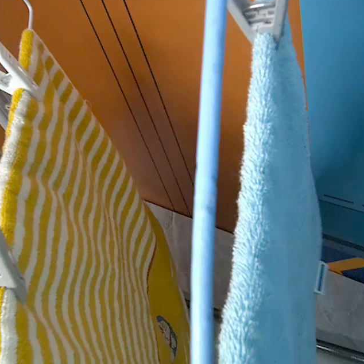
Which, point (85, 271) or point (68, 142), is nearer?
point (85, 271)

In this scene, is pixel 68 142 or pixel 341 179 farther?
pixel 341 179

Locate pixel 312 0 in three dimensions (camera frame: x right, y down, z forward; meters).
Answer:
(0.107, -0.137, 0.307)

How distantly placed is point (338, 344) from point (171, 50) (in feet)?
1.32

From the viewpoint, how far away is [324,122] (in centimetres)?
38.5

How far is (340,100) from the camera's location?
356mm

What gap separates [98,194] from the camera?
1.289 ft

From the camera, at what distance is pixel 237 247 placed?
0.465 feet

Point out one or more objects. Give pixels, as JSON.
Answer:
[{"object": "hanger wire", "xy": [209, 142]}]

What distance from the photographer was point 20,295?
0.778 feet

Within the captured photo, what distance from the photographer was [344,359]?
1.566ft

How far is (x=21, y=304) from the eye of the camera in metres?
0.23

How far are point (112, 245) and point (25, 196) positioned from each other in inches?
4.78

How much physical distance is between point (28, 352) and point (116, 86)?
0.40 metres

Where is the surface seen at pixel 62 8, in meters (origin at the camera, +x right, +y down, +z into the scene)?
(-0.150, -0.205, 0.501)

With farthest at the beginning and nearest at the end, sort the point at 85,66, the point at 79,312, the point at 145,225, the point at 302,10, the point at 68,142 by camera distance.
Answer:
the point at 85,66
the point at 145,225
the point at 68,142
the point at 302,10
the point at 79,312

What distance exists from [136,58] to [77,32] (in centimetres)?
9.5

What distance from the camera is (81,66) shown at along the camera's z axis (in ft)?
1.86
